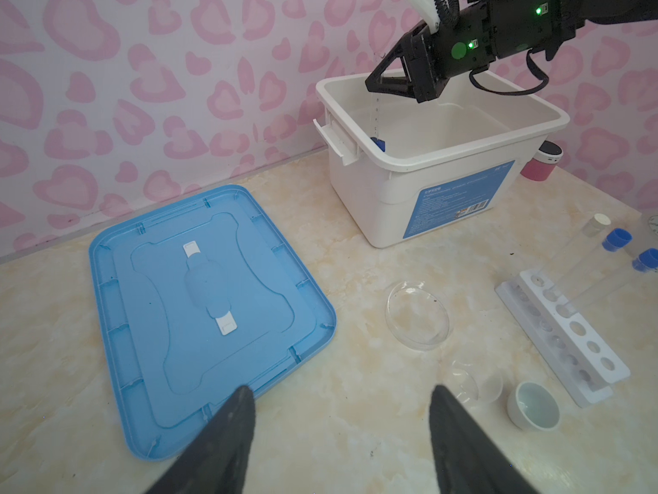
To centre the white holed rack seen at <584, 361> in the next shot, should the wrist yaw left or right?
Right
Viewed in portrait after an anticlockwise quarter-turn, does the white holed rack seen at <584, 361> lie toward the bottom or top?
Top
